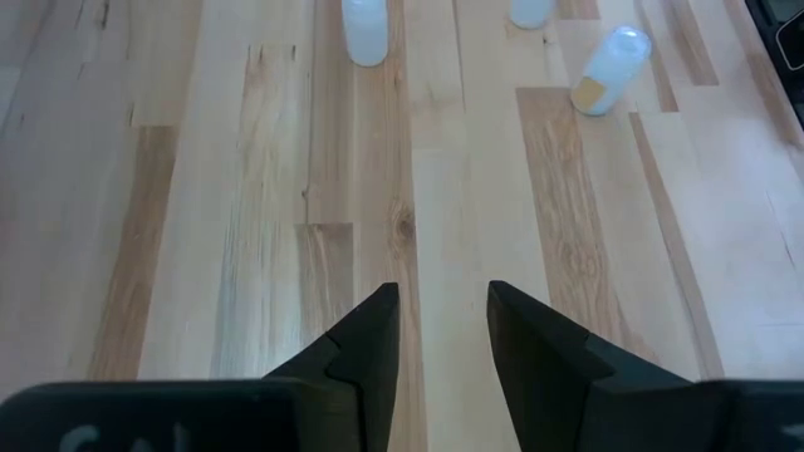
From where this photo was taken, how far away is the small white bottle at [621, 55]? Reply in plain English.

I'd say 27.6cm.

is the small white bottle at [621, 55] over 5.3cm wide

No

